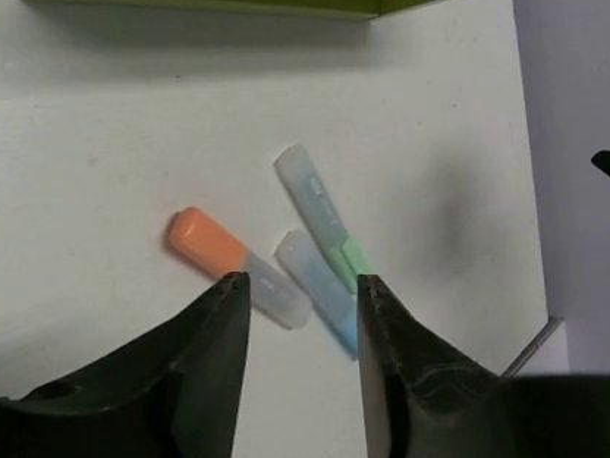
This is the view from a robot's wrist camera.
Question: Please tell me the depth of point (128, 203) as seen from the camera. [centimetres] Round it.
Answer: Roughly 29 cm.

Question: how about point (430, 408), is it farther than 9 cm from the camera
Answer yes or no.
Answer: No.

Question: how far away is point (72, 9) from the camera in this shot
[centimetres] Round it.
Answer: Around 27 cm.

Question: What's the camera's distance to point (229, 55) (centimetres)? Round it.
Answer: Somewhere near 34 cm.

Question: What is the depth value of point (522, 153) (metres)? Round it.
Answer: Around 0.70 m.

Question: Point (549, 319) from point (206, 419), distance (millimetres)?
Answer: Around 765 mm.

